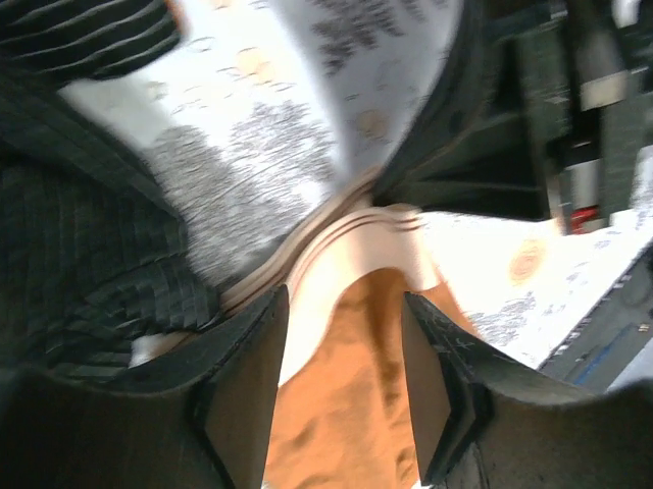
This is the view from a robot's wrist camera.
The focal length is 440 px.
Operator: To center the gripper on the black garment seen at (56, 277), go left or right?
a. left
b. right
Robot: a
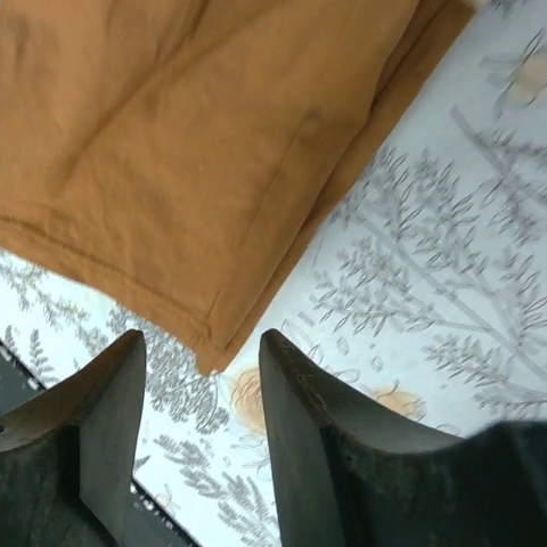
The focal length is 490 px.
Operator: To center the gripper on the brown fabric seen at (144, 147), go left or right?
a. right
b. left
Robot: b
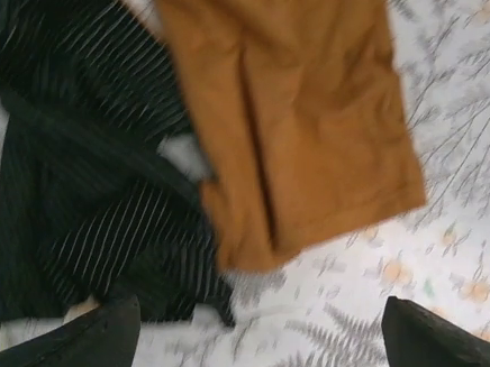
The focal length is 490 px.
Operator: To center the gripper on the black striped garment seen at (101, 222), go left or right?
a. left
b. right
Robot: a
